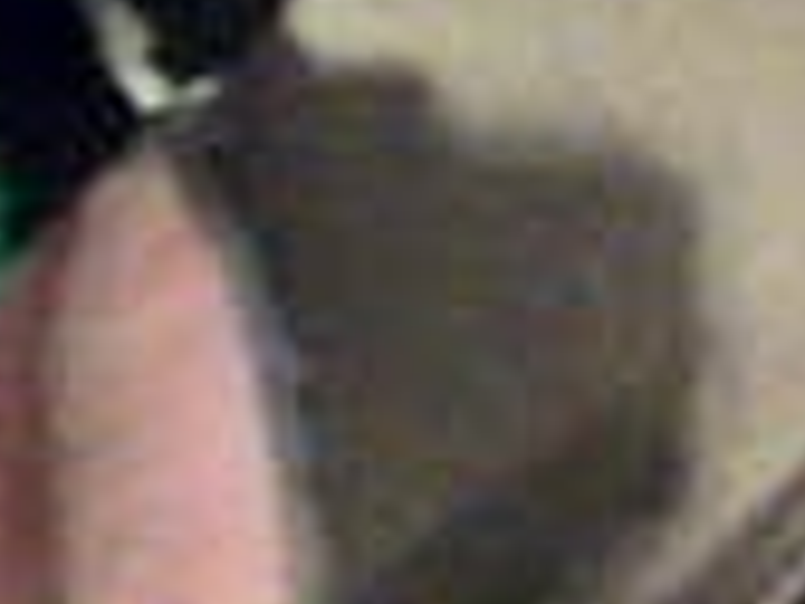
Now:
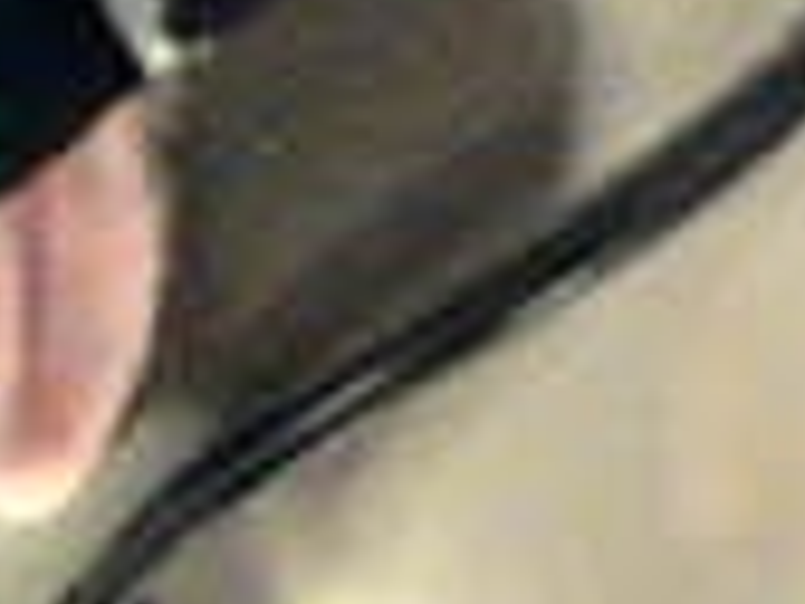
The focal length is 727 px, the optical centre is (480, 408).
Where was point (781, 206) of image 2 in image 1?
out of view
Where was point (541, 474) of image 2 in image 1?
out of view
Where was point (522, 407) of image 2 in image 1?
out of view
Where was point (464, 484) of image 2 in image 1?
out of view
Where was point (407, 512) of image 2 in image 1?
out of view
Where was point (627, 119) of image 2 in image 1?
out of view
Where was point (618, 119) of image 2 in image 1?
out of view
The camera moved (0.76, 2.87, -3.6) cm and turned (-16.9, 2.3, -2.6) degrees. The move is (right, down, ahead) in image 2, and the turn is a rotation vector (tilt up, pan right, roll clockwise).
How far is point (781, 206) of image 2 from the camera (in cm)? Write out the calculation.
In image 1: out of view, so can't triangulate
Depth by eye ~ 10.9 cm
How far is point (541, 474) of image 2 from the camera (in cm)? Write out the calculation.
In image 1: out of view, so can't triangulate
Depth by eye ~ 11.3 cm
